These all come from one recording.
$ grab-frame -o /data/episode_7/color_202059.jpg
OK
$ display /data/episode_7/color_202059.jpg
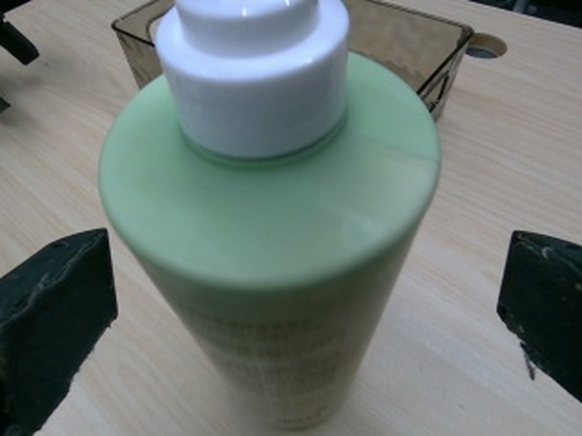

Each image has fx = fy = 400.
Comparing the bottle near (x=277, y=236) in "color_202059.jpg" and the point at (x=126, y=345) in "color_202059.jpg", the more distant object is the point at (x=126, y=345) in "color_202059.jpg".
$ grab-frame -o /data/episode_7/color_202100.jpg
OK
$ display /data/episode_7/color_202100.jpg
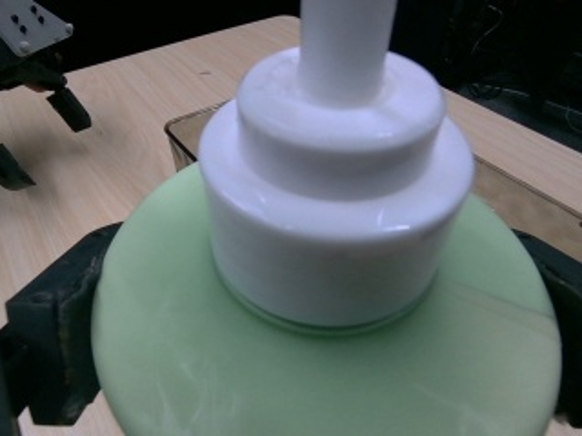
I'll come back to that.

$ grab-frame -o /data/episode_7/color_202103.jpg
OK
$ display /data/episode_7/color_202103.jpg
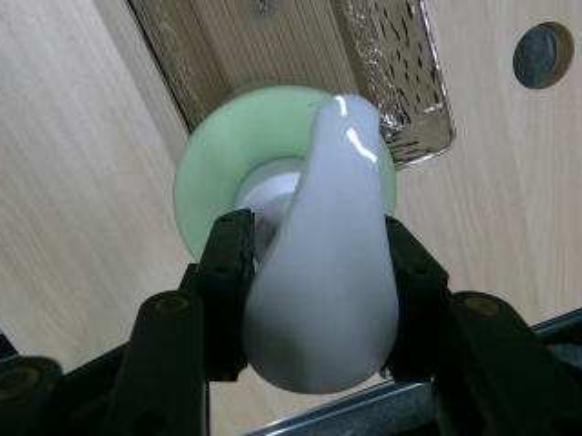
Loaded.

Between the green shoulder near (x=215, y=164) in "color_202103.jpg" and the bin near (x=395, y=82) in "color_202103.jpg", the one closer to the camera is the green shoulder.
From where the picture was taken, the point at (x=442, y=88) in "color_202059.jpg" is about twelve inches away.
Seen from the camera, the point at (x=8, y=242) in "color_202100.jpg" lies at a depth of twelve inches.
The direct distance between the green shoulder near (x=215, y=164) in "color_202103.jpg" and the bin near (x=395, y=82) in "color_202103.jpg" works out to eight inches.
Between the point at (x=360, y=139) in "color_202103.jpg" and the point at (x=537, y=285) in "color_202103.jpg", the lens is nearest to the point at (x=360, y=139) in "color_202103.jpg".
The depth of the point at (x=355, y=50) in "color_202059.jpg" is fifteen inches.
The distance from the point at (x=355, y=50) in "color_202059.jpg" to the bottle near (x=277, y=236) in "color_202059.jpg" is fourteen inches.
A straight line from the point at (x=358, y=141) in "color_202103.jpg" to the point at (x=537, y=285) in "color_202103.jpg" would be sixteen inches long.
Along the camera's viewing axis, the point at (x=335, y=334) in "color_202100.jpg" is two inches out.
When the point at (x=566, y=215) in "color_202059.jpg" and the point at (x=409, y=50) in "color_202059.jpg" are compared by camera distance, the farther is the point at (x=409, y=50) in "color_202059.jpg".
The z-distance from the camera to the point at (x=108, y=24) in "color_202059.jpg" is nineteen inches.
